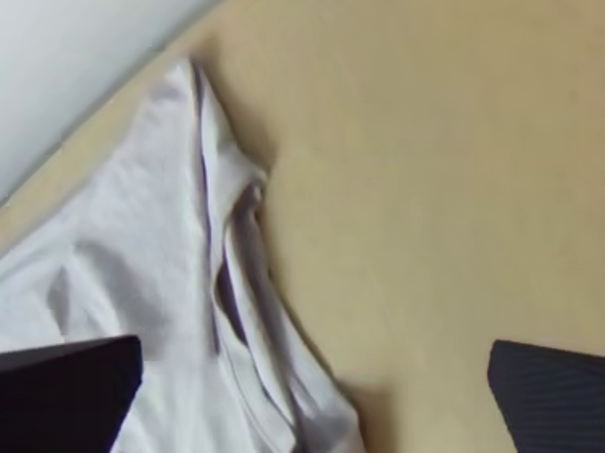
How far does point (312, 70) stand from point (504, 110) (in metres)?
0.128

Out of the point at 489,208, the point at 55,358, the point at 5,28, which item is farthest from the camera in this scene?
the point at 5,28

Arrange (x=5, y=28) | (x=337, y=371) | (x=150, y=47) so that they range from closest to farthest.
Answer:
(x=337, y=371) → (x=5, y=28) → (x=150, y=47)

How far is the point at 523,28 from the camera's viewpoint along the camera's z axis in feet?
0.927

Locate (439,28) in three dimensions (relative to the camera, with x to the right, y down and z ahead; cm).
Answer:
(8.1, -11.8, 30.8)

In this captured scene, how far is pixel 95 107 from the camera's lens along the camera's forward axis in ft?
1.640

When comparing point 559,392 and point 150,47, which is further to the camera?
point 150,47

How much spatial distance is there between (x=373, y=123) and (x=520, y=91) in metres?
0.089

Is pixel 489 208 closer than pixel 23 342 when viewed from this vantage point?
Yes

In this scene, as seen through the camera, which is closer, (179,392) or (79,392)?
(79,392)

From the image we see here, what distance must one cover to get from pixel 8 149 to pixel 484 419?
48.6 cm

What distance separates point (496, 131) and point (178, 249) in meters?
0.231

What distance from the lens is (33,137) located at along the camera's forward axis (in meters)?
0.500

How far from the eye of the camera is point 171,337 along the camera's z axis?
0.387 m

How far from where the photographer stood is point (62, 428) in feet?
0.246

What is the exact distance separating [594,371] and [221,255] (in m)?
0.314

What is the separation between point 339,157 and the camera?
334 millimetres

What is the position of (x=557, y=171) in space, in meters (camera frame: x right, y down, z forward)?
(0.133, -0.028, 0.269)

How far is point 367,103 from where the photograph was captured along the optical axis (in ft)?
1.077

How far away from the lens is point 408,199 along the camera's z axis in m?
0.310

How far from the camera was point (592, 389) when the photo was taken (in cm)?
7.0

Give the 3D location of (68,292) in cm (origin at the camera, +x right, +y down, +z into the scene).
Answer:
(-20.4, 5.8, 45.3)

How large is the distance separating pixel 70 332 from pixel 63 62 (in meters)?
0.234
